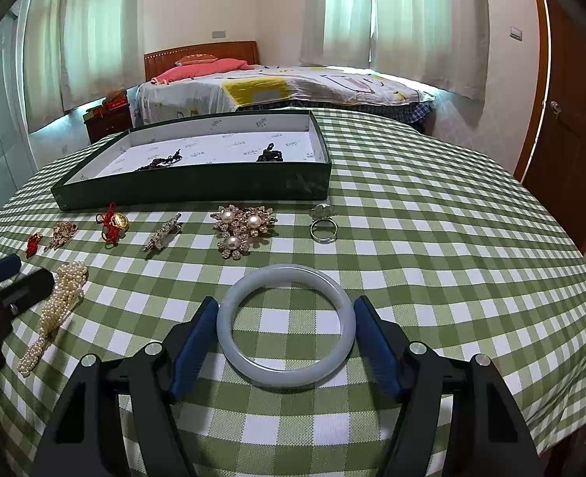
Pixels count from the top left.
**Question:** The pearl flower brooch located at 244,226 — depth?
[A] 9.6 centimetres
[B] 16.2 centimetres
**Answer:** [B] 16.2 centimetres

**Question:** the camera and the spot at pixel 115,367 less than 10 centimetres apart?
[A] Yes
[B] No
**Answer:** [A] Yes

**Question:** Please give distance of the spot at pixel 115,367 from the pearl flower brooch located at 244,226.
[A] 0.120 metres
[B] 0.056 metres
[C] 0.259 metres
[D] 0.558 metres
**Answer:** [A] 0.120 metres

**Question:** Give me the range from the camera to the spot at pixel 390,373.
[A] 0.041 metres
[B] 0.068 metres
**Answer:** [B] 0.068 metres

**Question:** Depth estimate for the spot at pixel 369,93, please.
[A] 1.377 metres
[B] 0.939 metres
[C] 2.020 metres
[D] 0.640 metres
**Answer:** [B] 0.939 metres

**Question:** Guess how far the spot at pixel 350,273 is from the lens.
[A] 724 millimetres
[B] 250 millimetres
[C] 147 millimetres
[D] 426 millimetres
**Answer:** [C] 147 millimetres

